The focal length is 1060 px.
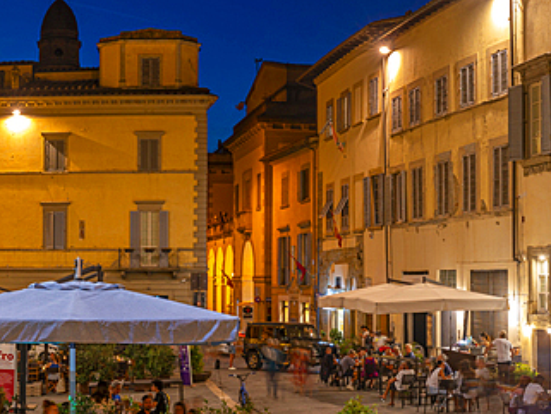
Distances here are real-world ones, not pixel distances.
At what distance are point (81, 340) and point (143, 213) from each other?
34814 mm

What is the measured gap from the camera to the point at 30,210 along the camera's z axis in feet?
140

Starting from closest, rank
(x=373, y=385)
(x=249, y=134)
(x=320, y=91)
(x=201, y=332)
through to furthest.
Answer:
1. (x=201, y=332)
2. (x=373, y=385)
3. (x=320, y=91)
4. (x=249, y=134)

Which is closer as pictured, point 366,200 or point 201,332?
point 201,332

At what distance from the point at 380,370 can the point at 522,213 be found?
5076 millimetres

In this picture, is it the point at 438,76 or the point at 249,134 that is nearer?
the point at 438,76

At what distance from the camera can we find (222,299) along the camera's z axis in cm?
6821

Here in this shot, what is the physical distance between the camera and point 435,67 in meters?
31.6

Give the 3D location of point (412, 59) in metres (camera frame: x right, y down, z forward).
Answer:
(4.13, -4.52, 33.57)

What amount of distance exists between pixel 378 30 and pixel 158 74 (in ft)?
37.3

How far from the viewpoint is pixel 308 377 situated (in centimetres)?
2997

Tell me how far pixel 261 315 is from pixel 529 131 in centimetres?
3050

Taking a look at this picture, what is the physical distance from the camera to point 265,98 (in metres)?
60.1

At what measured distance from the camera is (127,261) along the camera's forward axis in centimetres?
4297

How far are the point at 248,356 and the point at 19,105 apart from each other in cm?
1633

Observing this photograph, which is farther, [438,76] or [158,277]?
[158,277]

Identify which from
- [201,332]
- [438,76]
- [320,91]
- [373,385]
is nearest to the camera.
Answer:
[201,332]

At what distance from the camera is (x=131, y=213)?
142ft

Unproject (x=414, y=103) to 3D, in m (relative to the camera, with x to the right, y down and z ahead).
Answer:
(4.17, -3.14, 33.44)

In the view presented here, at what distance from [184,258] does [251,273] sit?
14.6 m

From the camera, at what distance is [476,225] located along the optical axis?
2902cm

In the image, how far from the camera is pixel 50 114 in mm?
42997

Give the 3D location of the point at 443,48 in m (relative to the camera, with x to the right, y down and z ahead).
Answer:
(4.66, -4.45, 31.02)
